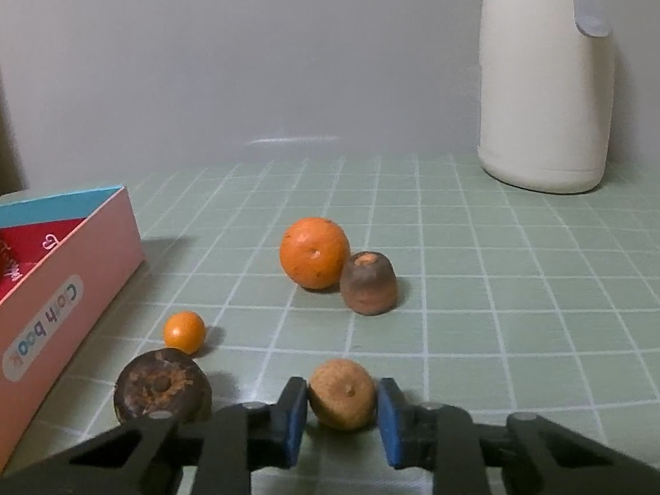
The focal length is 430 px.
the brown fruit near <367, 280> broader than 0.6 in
Yes
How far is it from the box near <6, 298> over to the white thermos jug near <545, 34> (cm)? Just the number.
39.2
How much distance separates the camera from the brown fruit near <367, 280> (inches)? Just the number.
8.5
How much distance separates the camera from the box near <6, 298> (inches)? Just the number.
6.0
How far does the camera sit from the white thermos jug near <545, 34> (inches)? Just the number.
10.5
